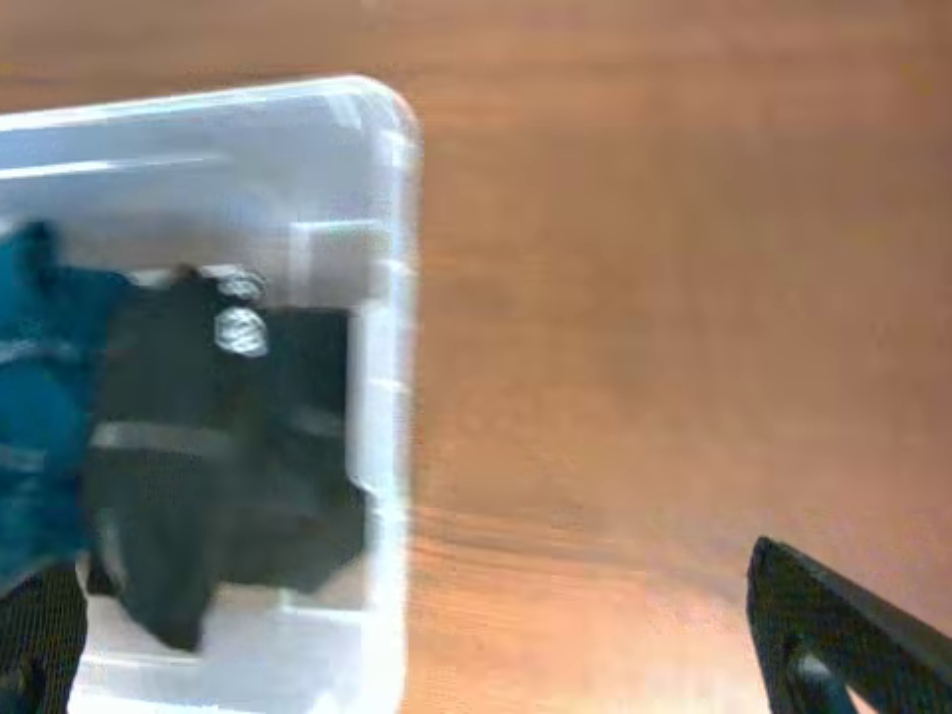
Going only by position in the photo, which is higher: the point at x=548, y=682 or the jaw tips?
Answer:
the jaw tips
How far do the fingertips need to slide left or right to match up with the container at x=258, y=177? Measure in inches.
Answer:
left by 3.0
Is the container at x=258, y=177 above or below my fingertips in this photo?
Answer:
above
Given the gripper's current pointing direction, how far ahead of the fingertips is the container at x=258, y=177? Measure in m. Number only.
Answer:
0.309
